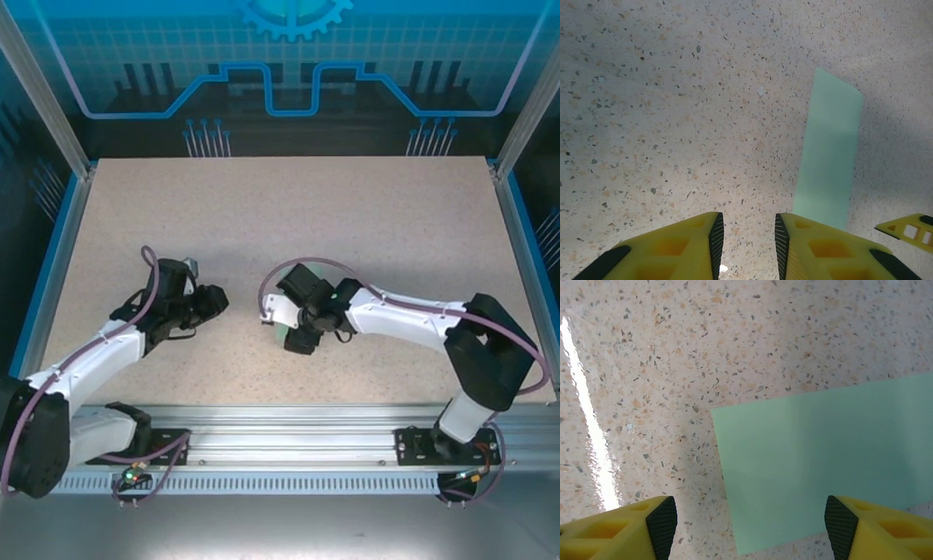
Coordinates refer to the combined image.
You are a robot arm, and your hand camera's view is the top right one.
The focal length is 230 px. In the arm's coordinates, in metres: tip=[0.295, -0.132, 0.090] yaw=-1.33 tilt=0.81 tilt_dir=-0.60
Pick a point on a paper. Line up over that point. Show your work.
Paper: pixel (828, 157)
Where the gripper would land: (678, 191)
Offset right in the picture ≈ 0.174 m
Offset up in the picture ≈ 0.019 m
Picture right, in the arm's axes = (cos(yaw), sin(yaw)) = (cos(-1.33), sin(-1.33)) = (0.238, -0.971)
Picture up, in the arm's axes = (-sin(yaw), cos(yaw)) = (0.971, 0.238)
Move = offset right × picture right + offset up × picture up = 0.174 × (0.238, -0.971) + 0.019 × (0.971, 0.238) = (0.060, -0.164) m
Target = tip + move = (0.295, -0.132) + (0.060, -0.164) = (0.355, -0.296) m
Length of the move = √(0.060² + (-0.164)²) = 0.175 m
Already lined up (within 0.02 m)? 0.175 ≥ 0.02, so no
